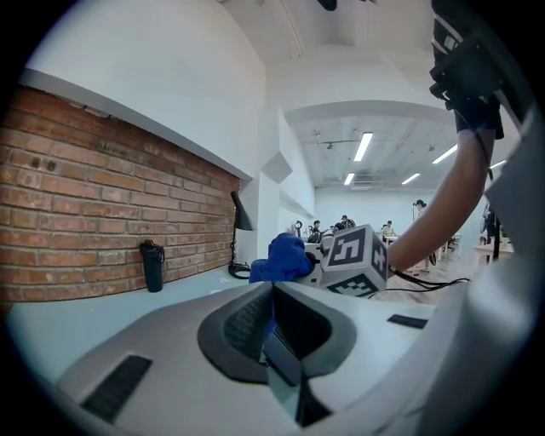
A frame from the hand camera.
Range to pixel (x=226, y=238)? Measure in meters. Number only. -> 0.886
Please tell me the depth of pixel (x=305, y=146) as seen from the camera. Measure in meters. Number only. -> 3.146
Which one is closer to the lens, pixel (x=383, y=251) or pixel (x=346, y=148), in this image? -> pixel (x=383, y=251)
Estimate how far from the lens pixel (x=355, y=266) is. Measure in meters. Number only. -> 0.118
